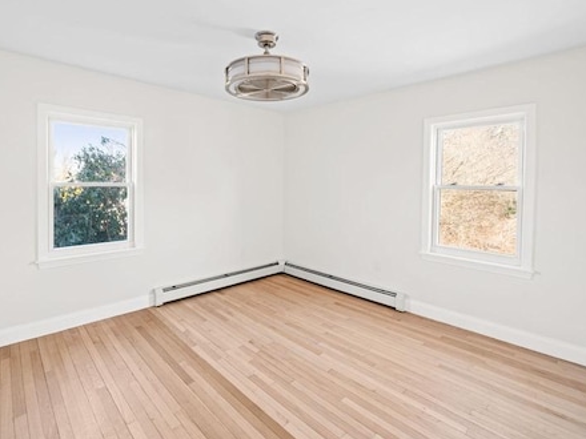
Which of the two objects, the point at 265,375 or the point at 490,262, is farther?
the point at 490,262

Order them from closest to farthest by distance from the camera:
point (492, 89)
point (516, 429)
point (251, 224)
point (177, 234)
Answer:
point (516, 429) < point (492, 89) < point (177, 234) < point (251, 224)

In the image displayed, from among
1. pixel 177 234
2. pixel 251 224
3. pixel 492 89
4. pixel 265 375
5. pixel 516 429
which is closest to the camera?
pixel 516 429

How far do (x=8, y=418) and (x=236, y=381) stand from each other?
4.51ft

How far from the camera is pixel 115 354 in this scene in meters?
2.87

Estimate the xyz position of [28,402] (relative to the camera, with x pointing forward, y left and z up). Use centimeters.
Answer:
(226, 171, -117)

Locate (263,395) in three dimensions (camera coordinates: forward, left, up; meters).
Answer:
(2.39, 0.21, -1.18)

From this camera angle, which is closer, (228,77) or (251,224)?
(228,77)

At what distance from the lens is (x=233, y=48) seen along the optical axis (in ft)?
8.76

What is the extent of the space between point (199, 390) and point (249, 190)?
290 centimetres

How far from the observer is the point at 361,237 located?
4.33 meters

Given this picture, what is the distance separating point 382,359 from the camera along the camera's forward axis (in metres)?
2.88

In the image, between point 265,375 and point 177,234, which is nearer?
point 265,375

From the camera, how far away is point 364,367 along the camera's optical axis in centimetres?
276

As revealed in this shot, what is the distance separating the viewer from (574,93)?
2700 millimetres

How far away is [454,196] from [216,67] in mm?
2695

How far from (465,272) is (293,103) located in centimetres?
287

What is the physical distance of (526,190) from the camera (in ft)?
9.90

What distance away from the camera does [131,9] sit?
6.81 ft

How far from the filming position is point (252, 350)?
2981 millimetres

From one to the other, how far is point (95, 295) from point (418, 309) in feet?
11.1

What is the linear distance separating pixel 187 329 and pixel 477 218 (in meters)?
3.03

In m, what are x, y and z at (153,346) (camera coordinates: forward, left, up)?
(3.02, 1.21, -1.09)
